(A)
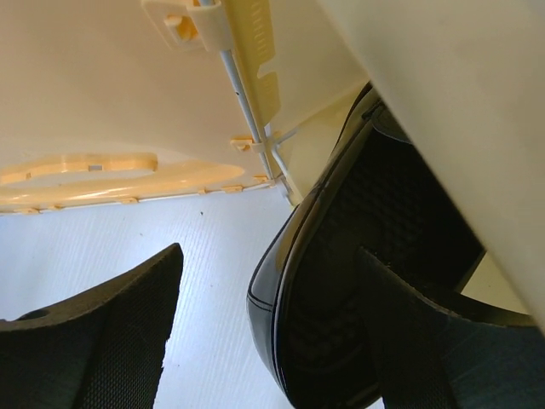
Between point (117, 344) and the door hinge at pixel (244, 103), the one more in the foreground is point (117, 344).
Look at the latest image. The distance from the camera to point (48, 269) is 407 millimeters.
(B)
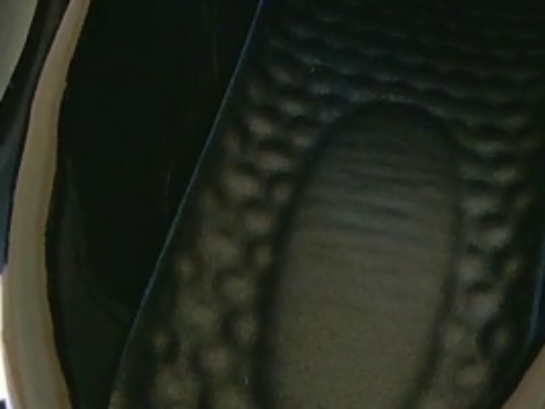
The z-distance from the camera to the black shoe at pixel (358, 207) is 151 millimeters.
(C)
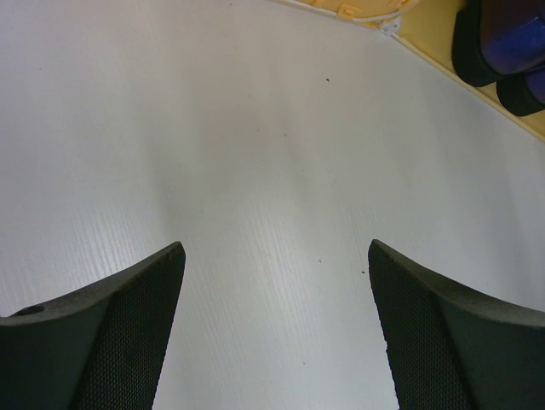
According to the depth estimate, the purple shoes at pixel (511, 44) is 353 millimeters from the camera.
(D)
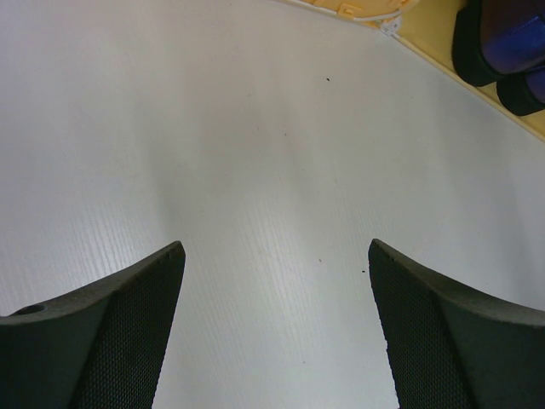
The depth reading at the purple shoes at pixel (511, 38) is 351 millimeters.
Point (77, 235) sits 284 millimeters from the camera.
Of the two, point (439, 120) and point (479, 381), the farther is point (439, 120).
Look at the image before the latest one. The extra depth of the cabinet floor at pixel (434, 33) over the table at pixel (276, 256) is 53 millimeters.
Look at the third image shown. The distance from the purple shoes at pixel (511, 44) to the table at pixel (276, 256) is 337 millimeters.
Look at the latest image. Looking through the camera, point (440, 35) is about 399 millimeters away.
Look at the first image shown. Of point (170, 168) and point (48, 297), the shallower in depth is point (170, 168).
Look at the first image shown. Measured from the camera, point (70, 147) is 233 millimeters away.
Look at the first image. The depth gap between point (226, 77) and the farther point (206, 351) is 253 millimeters.
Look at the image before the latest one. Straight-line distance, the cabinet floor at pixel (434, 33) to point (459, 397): 433 millimeters.
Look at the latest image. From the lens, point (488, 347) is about 63 millimeters away.
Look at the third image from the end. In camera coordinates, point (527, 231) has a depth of 144 millimeters.
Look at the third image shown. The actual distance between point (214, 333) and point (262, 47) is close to 286 millimeters.
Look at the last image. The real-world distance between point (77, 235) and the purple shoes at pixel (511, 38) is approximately 471 millimeters.
